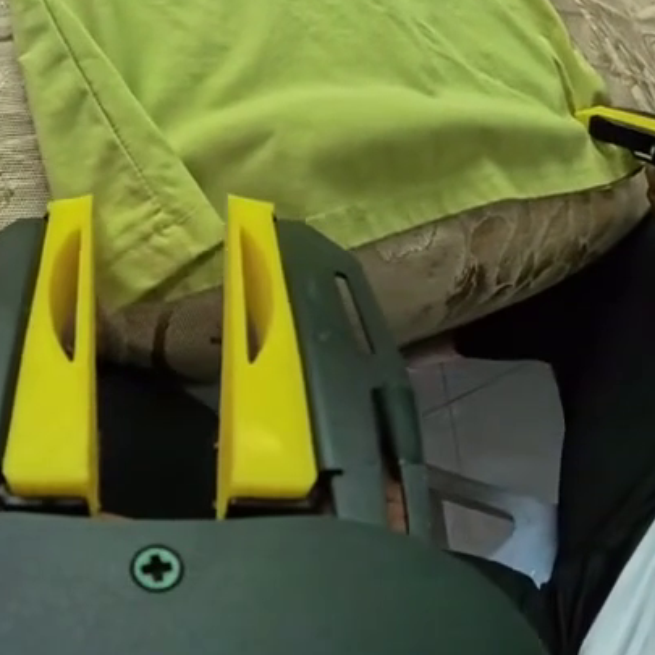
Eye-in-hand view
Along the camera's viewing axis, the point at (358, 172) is 33.4 cm out.
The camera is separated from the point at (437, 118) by 38.7 cm.
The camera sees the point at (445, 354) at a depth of 116.4 cm.
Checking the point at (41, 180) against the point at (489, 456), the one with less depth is the point at (41, 180).
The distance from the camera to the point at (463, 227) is 40.8 cm.
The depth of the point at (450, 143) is 39.2 cm.
